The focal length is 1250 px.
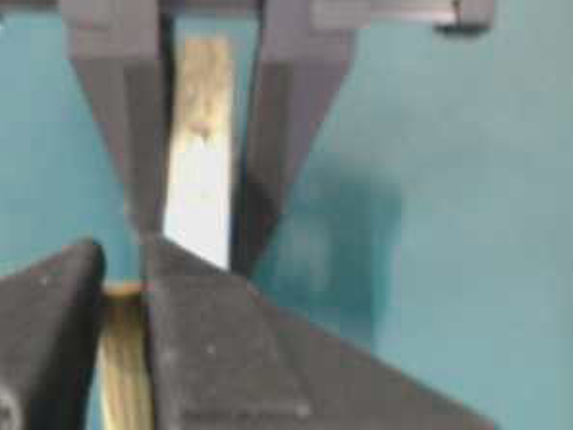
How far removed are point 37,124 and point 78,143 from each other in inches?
0.66

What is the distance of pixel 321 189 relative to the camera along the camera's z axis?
1.285 feet

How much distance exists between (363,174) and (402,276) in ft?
0.13

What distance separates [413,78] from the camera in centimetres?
42.4

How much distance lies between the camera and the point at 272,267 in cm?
37.3

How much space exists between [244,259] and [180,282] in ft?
0.70

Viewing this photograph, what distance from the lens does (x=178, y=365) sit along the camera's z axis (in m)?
0.11

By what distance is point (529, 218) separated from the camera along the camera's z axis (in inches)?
15.11

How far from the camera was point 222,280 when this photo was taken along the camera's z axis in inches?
5.17

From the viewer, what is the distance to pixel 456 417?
0.09 m

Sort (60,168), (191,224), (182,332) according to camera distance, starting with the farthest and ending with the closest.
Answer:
(60,168)
(191,224)
(182,332)

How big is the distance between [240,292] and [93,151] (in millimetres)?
283

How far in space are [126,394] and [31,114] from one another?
286 millimetres

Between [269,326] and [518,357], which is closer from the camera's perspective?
[269,326]

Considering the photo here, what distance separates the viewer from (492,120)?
0.41 m

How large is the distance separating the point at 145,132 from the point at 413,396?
0.24 metres

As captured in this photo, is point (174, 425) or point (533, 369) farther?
point (533, 369)

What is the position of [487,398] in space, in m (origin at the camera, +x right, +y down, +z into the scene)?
(0.053, 0.049, 0.344)

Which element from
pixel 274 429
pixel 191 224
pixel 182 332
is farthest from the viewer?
pixel 191 224

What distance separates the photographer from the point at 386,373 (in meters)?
0.10

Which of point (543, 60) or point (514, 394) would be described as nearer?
point (514, 394)

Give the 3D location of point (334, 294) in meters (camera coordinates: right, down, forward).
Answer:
(0.014, 0.023, 0.366)

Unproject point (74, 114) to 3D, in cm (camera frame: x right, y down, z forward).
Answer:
(-7.0, -3.3, 41.3)
